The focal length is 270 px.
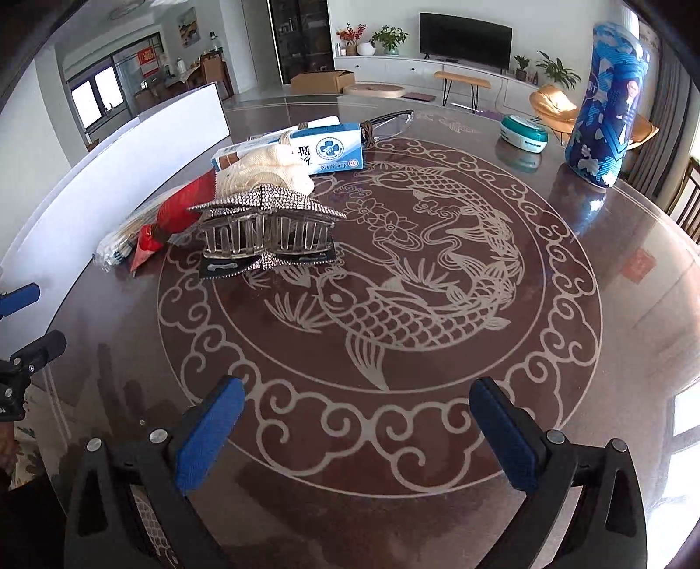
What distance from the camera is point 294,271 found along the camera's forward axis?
169 millimetres

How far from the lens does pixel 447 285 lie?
0.155 metres

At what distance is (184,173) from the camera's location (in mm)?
287

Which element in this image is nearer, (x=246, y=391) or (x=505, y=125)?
(x=246, y=391)

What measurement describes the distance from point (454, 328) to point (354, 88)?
280.1cm

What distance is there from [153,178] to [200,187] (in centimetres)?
19.8

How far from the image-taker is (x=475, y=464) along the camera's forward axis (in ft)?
0.325

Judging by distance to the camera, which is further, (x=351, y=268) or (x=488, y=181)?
(x=488, y=181)

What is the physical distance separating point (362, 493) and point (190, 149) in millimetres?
429

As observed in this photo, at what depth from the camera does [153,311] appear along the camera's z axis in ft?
0.525

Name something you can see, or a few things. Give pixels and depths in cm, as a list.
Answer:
- rhinestone hair clip (267, 226): 14.6 cm

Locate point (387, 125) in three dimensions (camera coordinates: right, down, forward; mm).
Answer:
(43, -233, 304)

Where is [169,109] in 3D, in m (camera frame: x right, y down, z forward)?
(-0.242, -0.250, 0.221)

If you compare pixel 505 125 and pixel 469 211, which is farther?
pixel 505 125

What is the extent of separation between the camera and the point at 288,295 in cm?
15.9

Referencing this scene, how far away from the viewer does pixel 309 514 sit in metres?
0.092

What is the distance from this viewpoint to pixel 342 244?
179mm

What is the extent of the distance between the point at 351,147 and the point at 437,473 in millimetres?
242
